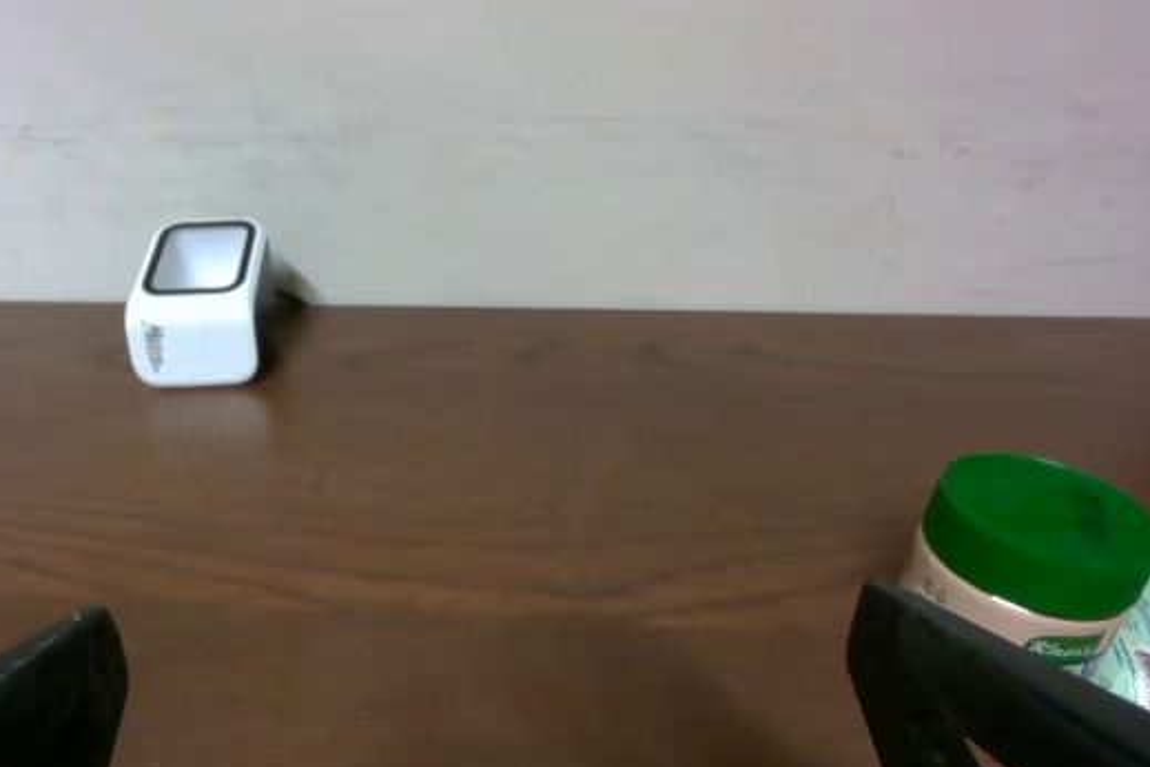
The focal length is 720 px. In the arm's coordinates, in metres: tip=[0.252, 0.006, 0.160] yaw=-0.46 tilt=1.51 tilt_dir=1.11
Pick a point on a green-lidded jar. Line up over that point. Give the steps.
Green-lidded jar: at (1040, 561)
Spot straight below the gripper: below the picture
Error right in the picture ≈ 0.183 m
Error up in the picture ≈ 0.113 m
Picture right, in the arm's axes = (cos(yaw), sin(yaw)) = (cos(-0.46), sin(-0.46)) = (0.896, -0.444)
Picture up, in the arm's axes = (-sin(yaw), cos(yaw)) = (0.444, 0.896)
Move = error right × picture right + error up × picture up = 0.183 × (0.896, -0.444) + 0.113 × (0.444, 0.896) = (0.214, 0.020) m
New position = tip + move = (0.252, 0.006) + (0.214, 0.020) = (0.466, 0.026) m
Distance to move = √(0.214² + 0.020²) = 0.215 m
Lined up already (within 0.02 m)? 0.215 ≥ 0.02, so no
